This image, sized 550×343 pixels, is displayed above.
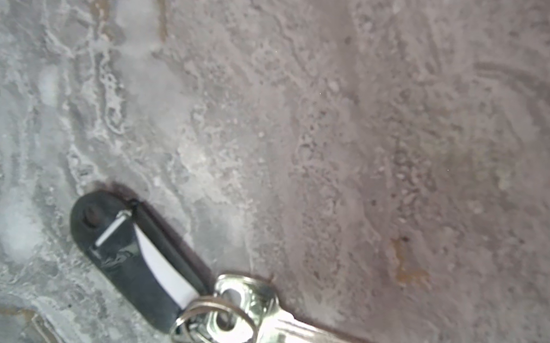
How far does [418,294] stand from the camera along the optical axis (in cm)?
10.0

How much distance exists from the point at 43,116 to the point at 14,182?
0.95 inches

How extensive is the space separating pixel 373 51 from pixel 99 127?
7.5cm

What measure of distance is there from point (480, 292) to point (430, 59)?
5.9cm

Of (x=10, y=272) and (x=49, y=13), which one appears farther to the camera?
(x=10, y=272)

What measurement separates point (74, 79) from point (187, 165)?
0.121 ft

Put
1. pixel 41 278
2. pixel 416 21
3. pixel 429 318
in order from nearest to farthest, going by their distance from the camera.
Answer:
pixel 416 21, pixel 429 318, pixel 41 278

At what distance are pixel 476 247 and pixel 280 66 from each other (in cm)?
6.6

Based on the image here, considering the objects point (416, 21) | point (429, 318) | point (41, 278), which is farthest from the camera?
point (41, 278)

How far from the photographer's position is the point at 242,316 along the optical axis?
0.364 ft

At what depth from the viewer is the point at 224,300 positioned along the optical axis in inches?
4.35

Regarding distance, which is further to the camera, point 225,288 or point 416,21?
point 225,288

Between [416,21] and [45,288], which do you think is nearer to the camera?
[416,21]

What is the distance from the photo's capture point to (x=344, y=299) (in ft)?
0.343

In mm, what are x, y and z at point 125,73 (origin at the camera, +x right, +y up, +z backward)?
(-39, 24, -96)

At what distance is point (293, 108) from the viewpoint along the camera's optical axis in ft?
0.298

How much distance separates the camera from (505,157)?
0.085m

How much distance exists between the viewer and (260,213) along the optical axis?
10.1cm

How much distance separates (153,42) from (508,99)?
0.277 ft

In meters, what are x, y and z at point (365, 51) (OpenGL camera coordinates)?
(0.021, 0.026, -0.084)

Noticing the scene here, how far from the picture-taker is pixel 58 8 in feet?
0.309

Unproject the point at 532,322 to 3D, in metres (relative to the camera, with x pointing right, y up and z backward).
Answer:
(0.069, -0.038, -0.096)

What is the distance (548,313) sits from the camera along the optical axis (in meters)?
0.095
